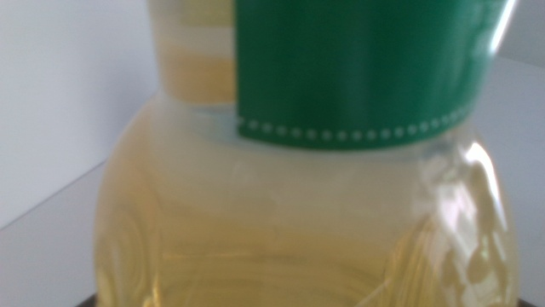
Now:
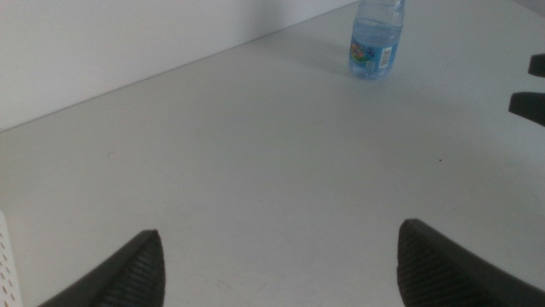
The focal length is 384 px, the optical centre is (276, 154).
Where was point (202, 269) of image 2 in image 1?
out of view
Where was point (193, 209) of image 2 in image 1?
out of view
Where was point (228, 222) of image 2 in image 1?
out of view
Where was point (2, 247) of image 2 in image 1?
out of view
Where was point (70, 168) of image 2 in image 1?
out of view
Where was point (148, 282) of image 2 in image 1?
on the gripper
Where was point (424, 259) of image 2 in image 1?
on the gripper
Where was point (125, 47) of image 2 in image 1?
out of view
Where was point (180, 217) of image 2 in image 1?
out of view
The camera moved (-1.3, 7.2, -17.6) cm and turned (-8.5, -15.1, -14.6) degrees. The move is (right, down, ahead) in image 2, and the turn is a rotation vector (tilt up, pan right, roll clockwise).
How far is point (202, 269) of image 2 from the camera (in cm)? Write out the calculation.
In image 1: out of view, so can't triangulate
Depth by eye ~ 40.4 cm
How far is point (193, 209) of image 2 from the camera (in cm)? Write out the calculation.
In image 1: out of view, so can't triangulate
Depth by eye ~ 45.1 cm
